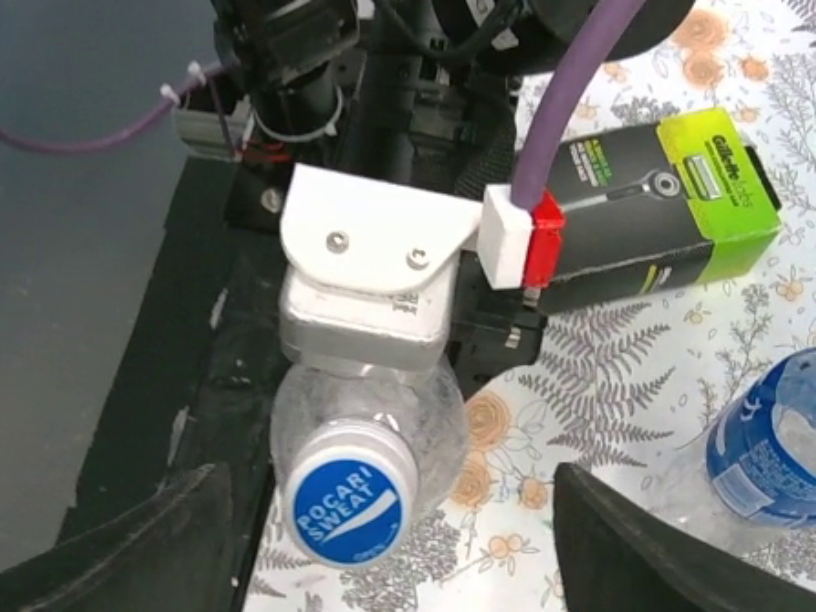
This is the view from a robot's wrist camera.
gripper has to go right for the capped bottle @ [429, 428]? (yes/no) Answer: yes
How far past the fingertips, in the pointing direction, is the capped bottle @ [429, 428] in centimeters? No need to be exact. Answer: 4 centimetres
